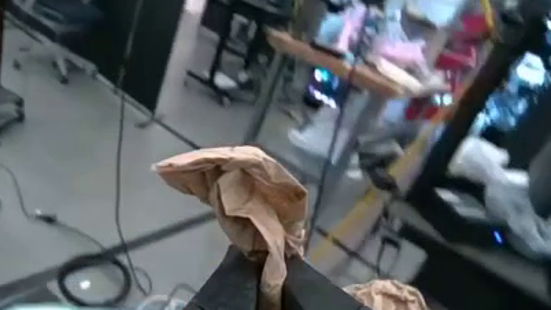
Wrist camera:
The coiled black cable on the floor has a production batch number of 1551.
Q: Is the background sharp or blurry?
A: Blurry
Q: Please verify whether the lens is less than 4m from the spot at pixel (435, 84).
A: Yes
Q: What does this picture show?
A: A dark gripper holds a crumpled piece of brown paper above a blurry, cluttered workspace with cables on the floor.
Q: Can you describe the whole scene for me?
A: It looks like a busy indoor workspace with a grey floor, loose black cables and a cluttered table. In the foreground, dark gripper fingers hold crumpled brown paper, and more of the same kind of paper shows at the bottom edge. Small blue lights glow among the equipment in the background.
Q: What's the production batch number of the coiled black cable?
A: The coiled black cable's production batch number is 1551.
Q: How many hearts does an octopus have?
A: Three hearts
Q: Give the 3D distance separating the spot at pixel (148, 110) and the spot at pixel (148, 52). Use a full sentence.
A: The actual distance between the spot at pixel (148, 110) and the spot at pixel (148, 52) is close to 0.43m.
